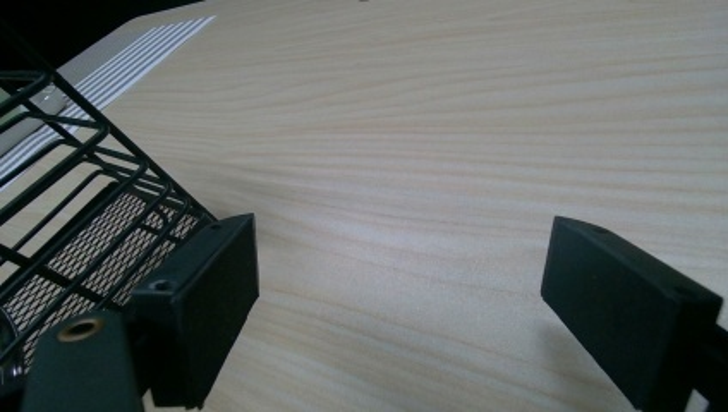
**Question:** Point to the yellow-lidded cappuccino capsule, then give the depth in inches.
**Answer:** I don't see a yellow-lidded cappuccino capsule.

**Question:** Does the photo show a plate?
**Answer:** no

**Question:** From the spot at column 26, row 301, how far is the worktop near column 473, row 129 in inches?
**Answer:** around 9.9 inches

